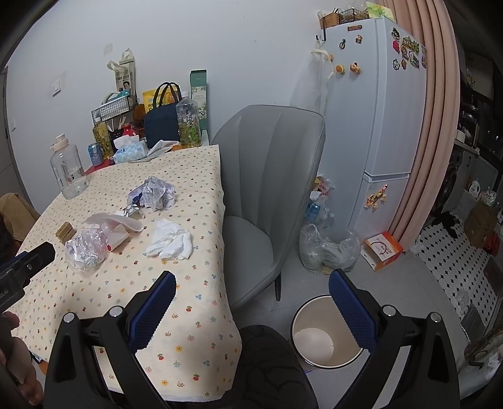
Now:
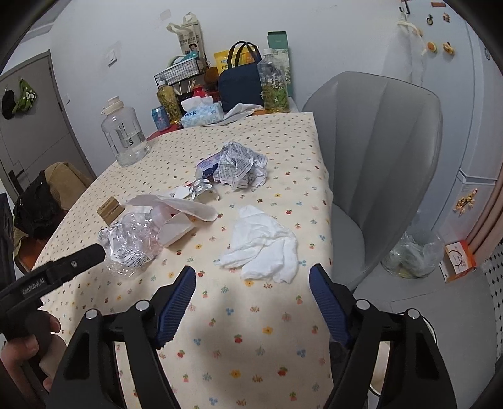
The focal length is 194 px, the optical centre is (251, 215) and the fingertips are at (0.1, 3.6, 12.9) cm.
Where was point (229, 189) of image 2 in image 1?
[150, 210]
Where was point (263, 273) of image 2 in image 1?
[170, 253]
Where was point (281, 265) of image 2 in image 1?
[181, 248]
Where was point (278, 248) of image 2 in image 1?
[179, 239]
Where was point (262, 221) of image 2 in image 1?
[170, 226]
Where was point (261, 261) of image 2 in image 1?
[169, 247]
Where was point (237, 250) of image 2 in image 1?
[155, 243]
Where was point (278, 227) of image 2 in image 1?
[179, 228]
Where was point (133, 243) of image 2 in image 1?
[90, 249]
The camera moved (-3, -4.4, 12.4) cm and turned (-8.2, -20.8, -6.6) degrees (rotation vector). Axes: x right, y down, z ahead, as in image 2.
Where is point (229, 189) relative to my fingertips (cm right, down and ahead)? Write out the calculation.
Match in image 1: (150, 210)
Lens distortion: too large to triangulate
Estimated depth: about 29.3 cm
Right of the camera = (x - centre x) * depth / focal length = (229 - 251) * 29.3 / 194 = -3.3 cm
Down from the camera = (y - centre y) * depth / focal length = (189 - 215) * 29.3 / 194 = -3.9 cm
From the fingertips = (right, down, depth) - fingertips = (-3.3, -3.9, 29.3) - (0.1, 3.6, 12.9) = (-3.4, -7.5, 16.4) cm
If I closed now, would that point be between the fingertips? no
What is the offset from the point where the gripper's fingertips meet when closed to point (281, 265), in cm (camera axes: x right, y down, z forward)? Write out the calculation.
Match in image 1: (181, 248)
Lens distortion: small
Corrected for the turn = (181, 248) rotated by (8.2, 20.8, 6.6) degrees = (253, 215)
Shift in y = 215 - 265 = -50 px
Pixels from centre = 215 - 215 = 0 px
Depth = (focal length * move down - pixels from centre * move ahead) / shift = (194 * (-4.4) - 0 * 12.4) / (-50) = (-853.6 - 0) / (-50) = -853.6 / (-50) = 17.1 cm
Right of the camera = (x - centre x) * depth / focal length = (281 - 251) * 17.1 / 194 = 2.6 cm
Down from the camera = (y - centre y) * depth / focal length = (265 - 215) * 17.1 / 194 = 4.4 cm
From the fingertips = (right, down, depth) - fingertips = (2.6, 4.4, 17.1) - (0.1, 3.6, 12.9) = (2.5, 0.8, 4.2) cm
If I closed now, would that point be between the fingertips? no
